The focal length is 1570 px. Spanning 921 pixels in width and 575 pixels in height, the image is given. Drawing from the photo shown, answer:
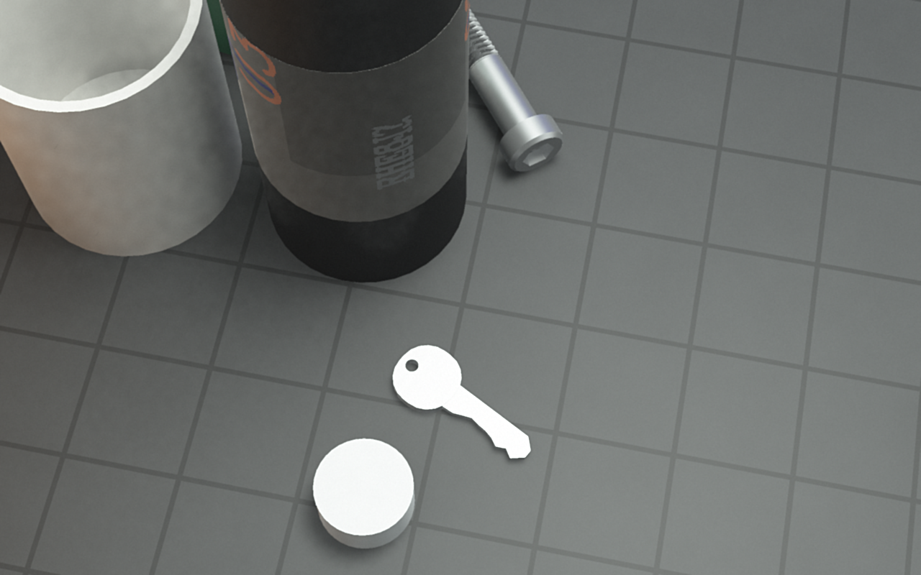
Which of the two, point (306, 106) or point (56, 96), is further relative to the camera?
point (56, 96)

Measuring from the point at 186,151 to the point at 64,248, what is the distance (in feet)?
0.203

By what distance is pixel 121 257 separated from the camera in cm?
46.6

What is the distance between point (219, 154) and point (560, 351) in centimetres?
11.3

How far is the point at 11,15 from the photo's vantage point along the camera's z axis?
436mm

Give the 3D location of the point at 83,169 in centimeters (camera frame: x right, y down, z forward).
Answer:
(-10.0, -3.1, 41.7)

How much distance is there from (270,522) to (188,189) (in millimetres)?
97

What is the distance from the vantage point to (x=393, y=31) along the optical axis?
34.7 centimetres

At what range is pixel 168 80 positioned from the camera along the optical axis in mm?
399

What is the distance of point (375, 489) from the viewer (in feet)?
1.384

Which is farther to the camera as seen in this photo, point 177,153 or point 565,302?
point 565,302

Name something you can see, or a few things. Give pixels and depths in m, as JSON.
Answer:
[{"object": "key", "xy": [450, 397], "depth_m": 0.444}]

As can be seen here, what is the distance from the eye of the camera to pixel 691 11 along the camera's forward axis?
50.2 centimetres

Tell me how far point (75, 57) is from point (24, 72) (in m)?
0.021

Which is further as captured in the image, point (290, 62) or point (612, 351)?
point (612, 351)

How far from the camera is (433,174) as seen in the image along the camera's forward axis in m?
0.419

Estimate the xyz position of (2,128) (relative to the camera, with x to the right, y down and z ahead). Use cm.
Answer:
(-12.0, -4.2, 41.3)

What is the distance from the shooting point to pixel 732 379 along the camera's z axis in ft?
1.477
